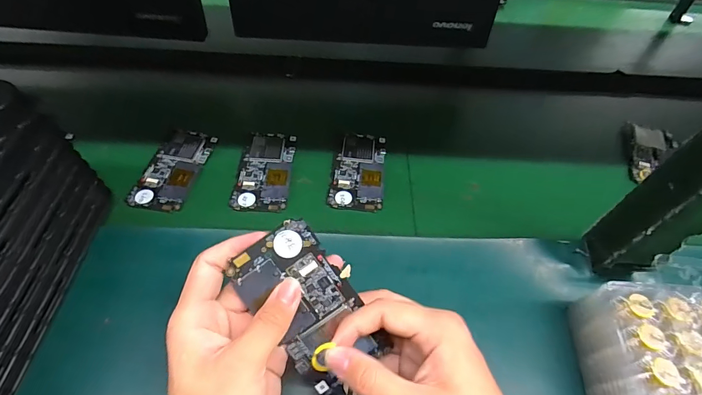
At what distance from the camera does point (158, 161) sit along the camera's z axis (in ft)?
1.545

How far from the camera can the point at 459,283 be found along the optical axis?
38.6 centimetres

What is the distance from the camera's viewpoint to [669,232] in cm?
32.1

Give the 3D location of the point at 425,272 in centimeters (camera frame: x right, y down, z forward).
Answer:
(7.7, 7.8, 39.1)

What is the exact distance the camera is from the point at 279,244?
0.871 feet

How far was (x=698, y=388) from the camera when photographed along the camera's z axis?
0.272 metres

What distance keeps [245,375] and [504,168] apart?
42.3cm

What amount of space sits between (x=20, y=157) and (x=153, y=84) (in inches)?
14.46

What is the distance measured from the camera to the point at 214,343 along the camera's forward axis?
234 millimetres

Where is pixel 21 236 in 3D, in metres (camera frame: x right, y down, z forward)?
(-0.276, 0.033, 0.315)

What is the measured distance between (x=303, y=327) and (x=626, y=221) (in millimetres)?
308

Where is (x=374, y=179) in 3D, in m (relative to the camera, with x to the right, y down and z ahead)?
(0.029, -0.023, 0.469)

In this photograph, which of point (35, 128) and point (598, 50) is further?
point (598, 50)

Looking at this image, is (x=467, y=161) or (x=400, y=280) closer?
(x=400, y=280)

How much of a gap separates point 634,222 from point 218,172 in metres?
0.444

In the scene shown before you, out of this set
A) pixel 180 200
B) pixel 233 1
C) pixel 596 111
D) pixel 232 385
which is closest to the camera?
pixel 232 385

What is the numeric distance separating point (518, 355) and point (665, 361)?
0.107 metres

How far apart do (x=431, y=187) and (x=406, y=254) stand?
4.63 inches

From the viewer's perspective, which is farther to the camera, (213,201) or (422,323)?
(213,201)

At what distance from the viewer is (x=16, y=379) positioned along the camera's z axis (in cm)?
31.8

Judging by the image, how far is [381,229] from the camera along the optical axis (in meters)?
0.430

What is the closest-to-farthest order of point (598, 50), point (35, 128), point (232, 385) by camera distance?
point (232, 385), point (35, 128), point (598, 50)

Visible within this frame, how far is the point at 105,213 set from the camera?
414mm
